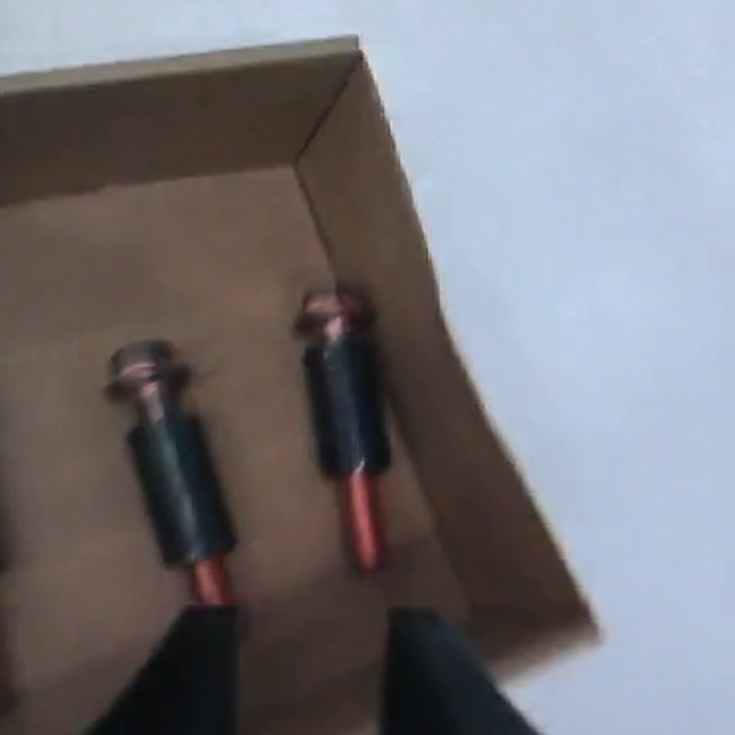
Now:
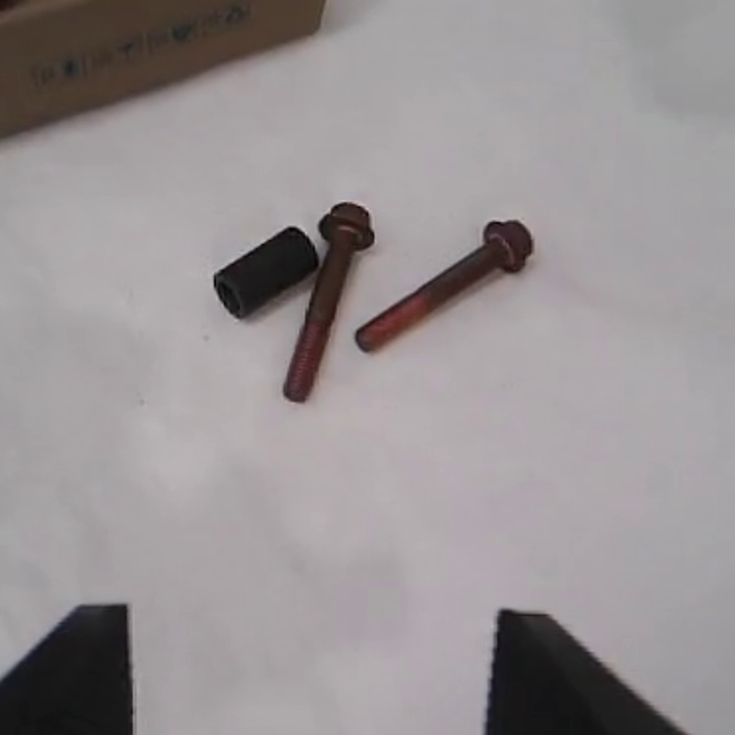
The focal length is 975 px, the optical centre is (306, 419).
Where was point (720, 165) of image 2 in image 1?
out of view
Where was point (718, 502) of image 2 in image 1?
out of view
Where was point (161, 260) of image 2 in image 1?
out of view
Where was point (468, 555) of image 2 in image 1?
out of view
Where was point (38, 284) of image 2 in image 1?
out of view
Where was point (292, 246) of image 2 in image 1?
out of view
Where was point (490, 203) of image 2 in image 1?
out of view
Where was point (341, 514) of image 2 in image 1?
out of view
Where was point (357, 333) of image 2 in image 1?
out of view
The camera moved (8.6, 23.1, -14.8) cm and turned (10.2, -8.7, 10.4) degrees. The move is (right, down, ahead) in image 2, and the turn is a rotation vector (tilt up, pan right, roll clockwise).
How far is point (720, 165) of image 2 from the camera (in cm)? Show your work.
Same point in image 1: out of view, so can't triangulate
Estimated depth ≈ 36.5 cm
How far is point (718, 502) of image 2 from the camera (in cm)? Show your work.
Same point in image 1: out of view, so can't triangulate
Estimated depth ≈ 31.2 cm
